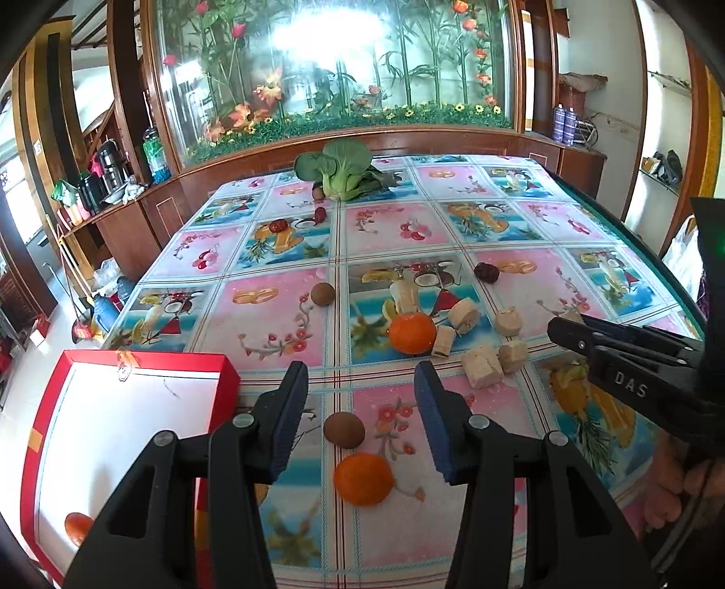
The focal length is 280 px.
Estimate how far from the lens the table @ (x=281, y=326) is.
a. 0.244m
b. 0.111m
a. 0.244m
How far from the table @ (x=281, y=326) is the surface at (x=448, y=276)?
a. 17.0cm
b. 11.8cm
a. 17.0cm
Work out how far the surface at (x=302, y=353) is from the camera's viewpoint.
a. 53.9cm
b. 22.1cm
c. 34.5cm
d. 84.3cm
b. 22.1cm
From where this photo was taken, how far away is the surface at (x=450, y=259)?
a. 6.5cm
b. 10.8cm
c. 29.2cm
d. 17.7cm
c. 29.2cm
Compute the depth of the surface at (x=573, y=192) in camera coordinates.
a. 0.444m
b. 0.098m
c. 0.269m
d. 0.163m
a. 0.444m
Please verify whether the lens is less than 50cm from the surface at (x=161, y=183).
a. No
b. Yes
a. No
